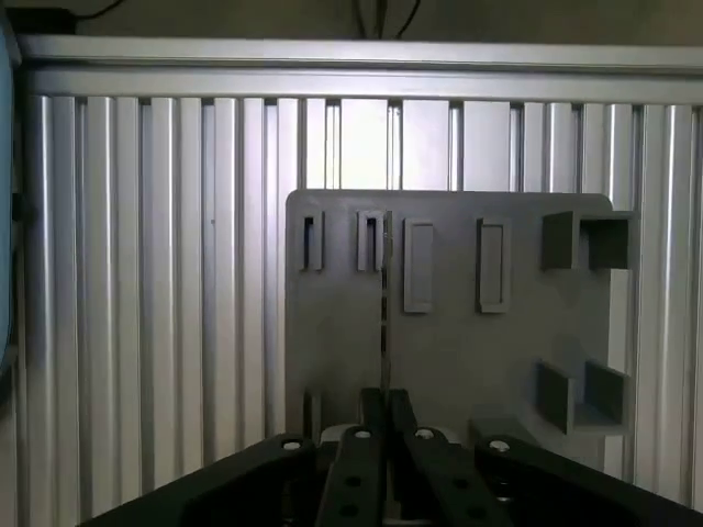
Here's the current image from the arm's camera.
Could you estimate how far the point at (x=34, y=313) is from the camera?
27.5 cm.
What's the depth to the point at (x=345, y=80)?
27.9 cm.
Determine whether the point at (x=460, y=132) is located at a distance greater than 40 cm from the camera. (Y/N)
N.
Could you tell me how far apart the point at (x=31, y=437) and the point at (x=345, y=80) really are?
30.7 cm.
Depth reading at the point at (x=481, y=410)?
27.8 cm.
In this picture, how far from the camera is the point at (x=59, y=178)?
27.6 cm.
